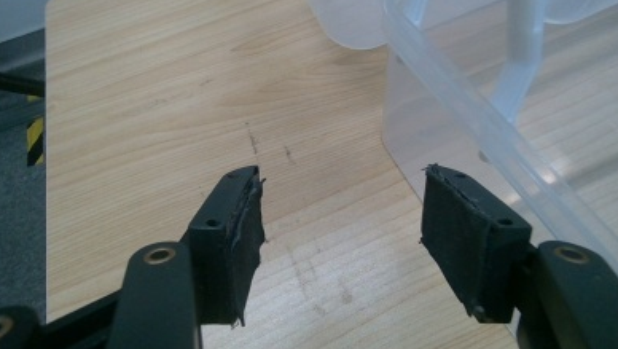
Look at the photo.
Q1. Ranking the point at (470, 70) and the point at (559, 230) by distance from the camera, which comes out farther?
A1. point at (470, 70)

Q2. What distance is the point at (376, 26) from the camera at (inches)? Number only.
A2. 11.2

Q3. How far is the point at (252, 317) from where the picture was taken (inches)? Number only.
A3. 7.5

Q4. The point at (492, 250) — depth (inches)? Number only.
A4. 2.9

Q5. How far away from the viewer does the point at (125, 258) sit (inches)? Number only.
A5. 8.5

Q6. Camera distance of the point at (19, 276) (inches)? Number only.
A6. 34.1

